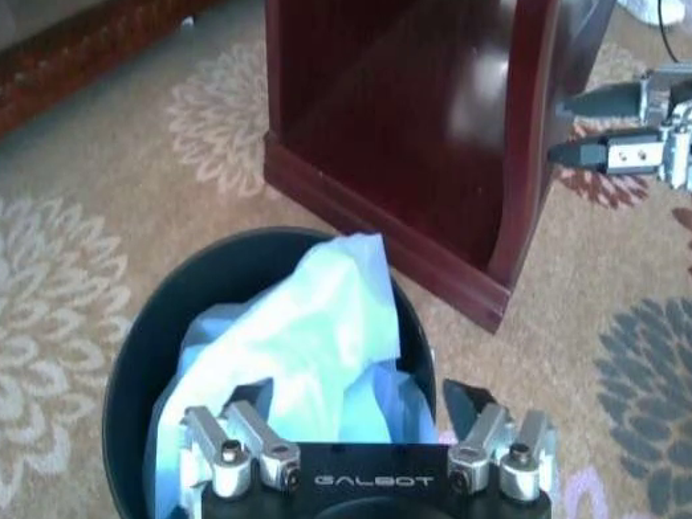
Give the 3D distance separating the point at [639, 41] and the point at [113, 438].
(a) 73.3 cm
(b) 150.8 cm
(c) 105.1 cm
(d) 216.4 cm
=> b
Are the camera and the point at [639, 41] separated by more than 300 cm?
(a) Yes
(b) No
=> b
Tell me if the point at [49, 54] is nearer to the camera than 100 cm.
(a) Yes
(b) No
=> a
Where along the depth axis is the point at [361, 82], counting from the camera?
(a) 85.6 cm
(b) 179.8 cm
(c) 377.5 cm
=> a
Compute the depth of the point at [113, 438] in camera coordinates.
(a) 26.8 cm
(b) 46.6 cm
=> a
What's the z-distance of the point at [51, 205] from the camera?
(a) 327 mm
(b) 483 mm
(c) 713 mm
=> c
